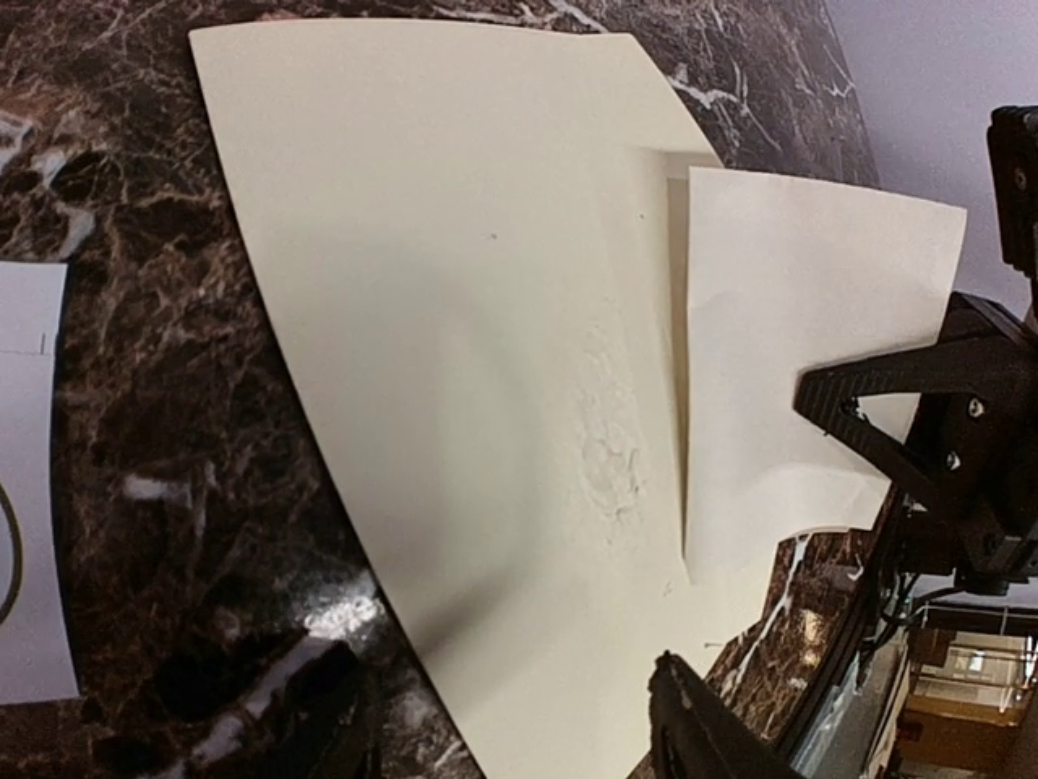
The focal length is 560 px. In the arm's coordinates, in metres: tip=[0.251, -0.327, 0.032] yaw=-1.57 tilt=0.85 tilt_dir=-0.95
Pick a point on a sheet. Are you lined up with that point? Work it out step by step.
Sheet: at (26, 320)
Where the gripper would land, going straight down: (451, 653)
Error right in the picture ≈ -0.076 m
Error up in the picture ≈ 0.064 m
Picture right, in the arm's axes = (cos(yaw), sin(yaw)) = (cos(-1.57), sin(-1.57)) = (0.001, -1.000)
Picture up, in the arm's axes = (-sin(yaw), cos(yaw)) = (1.000, 0.001)
Move = error right × picture right + error up × picture up = -0.076 × (0.001, -1.000) + 0.064 × (1.000, 0.001) = (0.064, 0.076) m
Target = tip + move = (0.251, -0.327) + (0.064, 0.076) = (0.315, -0.251) m
Length of the move = √(0.064² + 0.076²) = 0.099 m
Lined up (within 0.02 m)? 0.099 ≥ 0.02, so no
